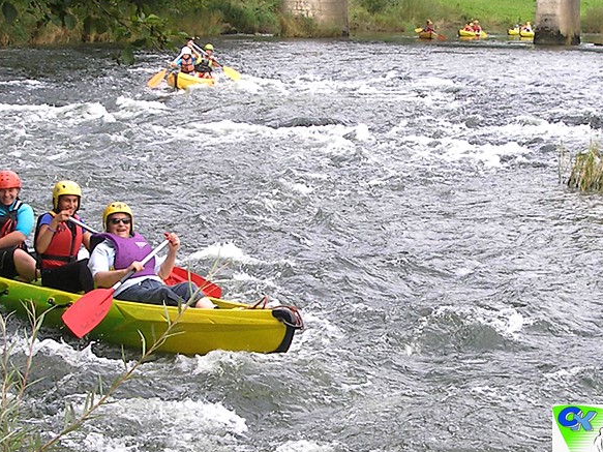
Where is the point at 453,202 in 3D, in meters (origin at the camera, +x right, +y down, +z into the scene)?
(1.62, -0.25, 12.89)

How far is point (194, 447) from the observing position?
6.30 meters

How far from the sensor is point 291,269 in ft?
33.0

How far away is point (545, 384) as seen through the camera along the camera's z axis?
7420 millimetres

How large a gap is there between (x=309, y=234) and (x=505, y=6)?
57.0 metres

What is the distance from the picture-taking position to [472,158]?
15417 mm

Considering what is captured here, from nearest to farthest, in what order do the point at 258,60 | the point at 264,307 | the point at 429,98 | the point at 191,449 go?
the point at 191,449
the point at 264,307
the point at 429,98
the point at 258,60

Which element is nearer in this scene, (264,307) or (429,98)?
(264,307)

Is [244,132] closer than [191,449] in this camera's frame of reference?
No

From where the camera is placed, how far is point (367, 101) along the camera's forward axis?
2117cm

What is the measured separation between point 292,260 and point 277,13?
37.1 metres

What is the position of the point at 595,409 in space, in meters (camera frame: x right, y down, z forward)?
(1.22, 0.76, 5.07)

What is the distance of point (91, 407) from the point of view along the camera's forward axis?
2.94 m

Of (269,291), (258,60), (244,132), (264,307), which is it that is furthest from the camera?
(258,60)

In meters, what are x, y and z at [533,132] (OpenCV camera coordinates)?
(3.31, -1.33, 17.32)

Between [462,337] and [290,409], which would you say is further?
[462,337]

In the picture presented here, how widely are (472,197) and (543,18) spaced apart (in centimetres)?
3340

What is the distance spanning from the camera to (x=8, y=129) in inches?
677

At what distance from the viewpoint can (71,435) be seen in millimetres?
6164

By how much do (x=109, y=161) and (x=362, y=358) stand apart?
25.6 feet

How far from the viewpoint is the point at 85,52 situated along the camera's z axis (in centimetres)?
3053

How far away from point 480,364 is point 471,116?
11641 mm

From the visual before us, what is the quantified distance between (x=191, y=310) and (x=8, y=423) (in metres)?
4.76
